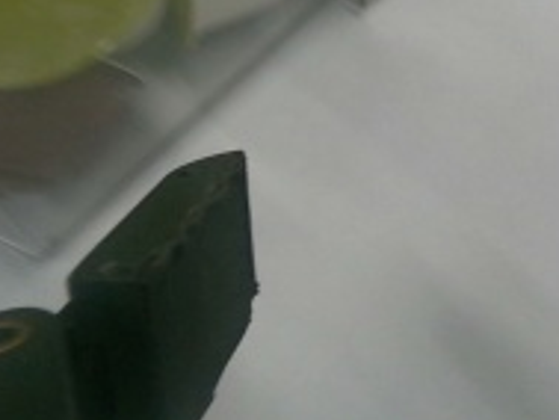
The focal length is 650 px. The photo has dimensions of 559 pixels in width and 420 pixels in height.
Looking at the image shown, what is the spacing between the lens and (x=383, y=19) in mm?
189

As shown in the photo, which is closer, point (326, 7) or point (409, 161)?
point (409, 161)

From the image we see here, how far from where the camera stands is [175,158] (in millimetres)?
180

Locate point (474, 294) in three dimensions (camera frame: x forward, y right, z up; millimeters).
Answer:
(153, 47, -21)

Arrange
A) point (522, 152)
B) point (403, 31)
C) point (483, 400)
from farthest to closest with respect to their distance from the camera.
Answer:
point (403, 31)
point (522, 152)
point (483, 400)

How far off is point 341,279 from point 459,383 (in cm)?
3.7

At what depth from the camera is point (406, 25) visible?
7.34 inches

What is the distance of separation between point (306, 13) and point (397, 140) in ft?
0.171

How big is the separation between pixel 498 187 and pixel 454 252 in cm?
2.2

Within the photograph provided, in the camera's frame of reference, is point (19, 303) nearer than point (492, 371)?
No

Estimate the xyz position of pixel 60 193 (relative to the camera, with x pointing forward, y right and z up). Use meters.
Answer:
(0.181, -0.055, 0.005)

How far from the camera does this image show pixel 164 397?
0.247 ft

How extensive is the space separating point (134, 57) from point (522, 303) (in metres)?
0.109

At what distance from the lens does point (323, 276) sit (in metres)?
0.161

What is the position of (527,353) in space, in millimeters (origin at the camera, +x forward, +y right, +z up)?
(146, 58, -34)

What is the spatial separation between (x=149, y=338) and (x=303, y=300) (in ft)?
0.292

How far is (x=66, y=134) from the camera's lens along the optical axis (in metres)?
0.156

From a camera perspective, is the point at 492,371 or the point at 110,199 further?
the point at 110,199

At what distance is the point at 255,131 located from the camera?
18.0 centimetres

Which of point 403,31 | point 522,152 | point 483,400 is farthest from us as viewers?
point 403,31

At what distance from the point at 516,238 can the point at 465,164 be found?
0.024m

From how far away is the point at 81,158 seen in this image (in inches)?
6.69

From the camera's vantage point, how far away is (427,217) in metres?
0.162
